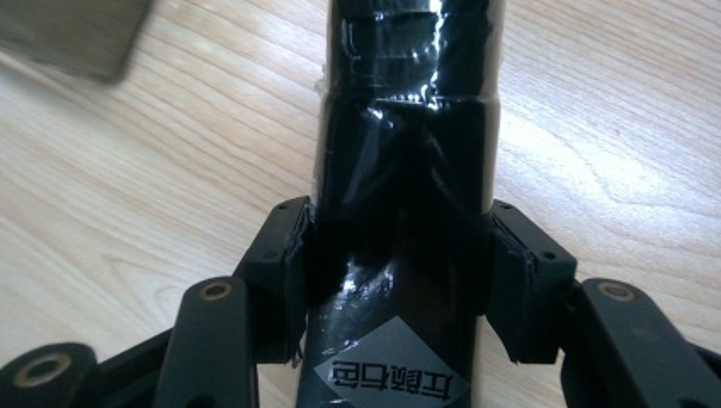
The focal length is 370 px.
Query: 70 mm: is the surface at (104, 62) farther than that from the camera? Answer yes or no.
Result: yes
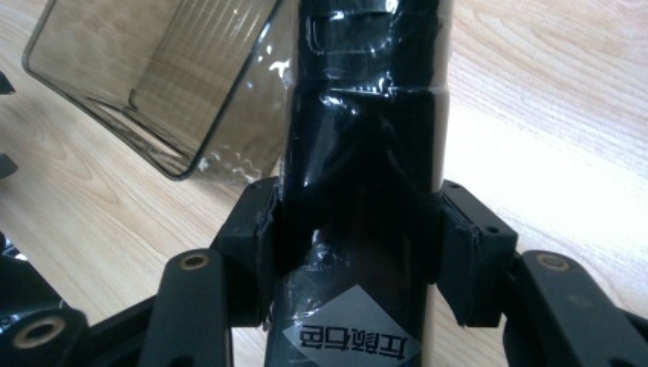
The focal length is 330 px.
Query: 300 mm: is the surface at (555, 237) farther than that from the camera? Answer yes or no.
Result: no
